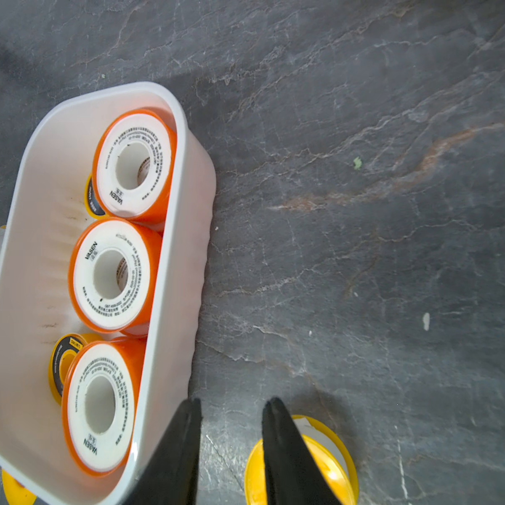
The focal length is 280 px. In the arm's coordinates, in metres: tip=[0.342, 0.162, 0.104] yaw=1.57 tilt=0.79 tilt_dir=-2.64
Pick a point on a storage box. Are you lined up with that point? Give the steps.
Storage box: at (31, 270)
Going straight down, the gripper lands at: (297, 367)
Gap right in the image ~ -0.213 m
Gap up in the image ~ 0.063 m
Image right, in the arm's axes = (cos(yaw), sin(yaw)) = (cos(1.57), sin(1.57)) = (0.001, 1.000)
Image up, in the arm's axes = (-sin(yaw), cos(yaw)) = (-1.000, 0.001)
Move = gap right * image right + gap up * image up = -0.213 * (0.001, 1.000) + 0.063 * (-1.000, 0.001) = (-0.063, -0.213) m
New position = tip + move = (0.342, 0.162) + (-0.063, -0.213) = (0.279, -0.051) m
Length of the move = sqrt((-0.063)**2 + (-0.213)**2) = 0.222 m
Lined up (within 0.02 m)? 0.222 >= 0.02, so no
